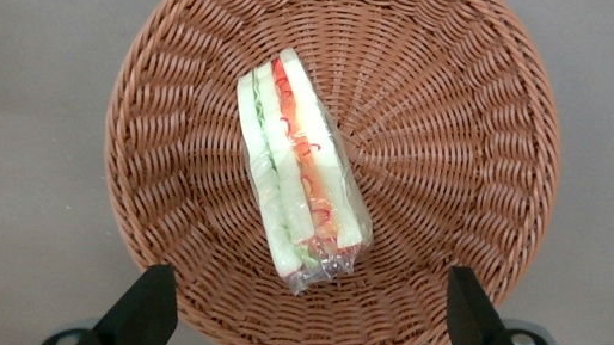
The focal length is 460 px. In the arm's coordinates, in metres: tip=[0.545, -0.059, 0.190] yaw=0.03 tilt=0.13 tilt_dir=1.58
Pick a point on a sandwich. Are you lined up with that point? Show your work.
Sandwich: pixel (300, 173)
Spot straight below the gripper: (324, 223)
Gap right in the picture ≈ -0.013 m
Gap up in the picture ≈ 0.023 m
Picture right, in the arm's axes = (cos(yaw), sin(yaw)) = (cos(0.03), sin(0.03)) = (1.000, 0.030)
Picture up, in the arm's axes = (-sin(yaw), cos(yaw)) = (-0.030, 1.000)
Move = gap right × picture right + gap up × picture up = -0.013 × (1.000, 0.030) + 0.023 × (-0.030, 1.000) = (-0.014, 0.023) m
New position = tip + move = (0.545, -0.059) + (-0.014, 0.023) = (0.531, -0.036) m
Length of the move = √((-0.014)² + 0.023²) = 0.027 m
Lined up (within 0.02 m)? 0.027 ≥ 0.02, so no
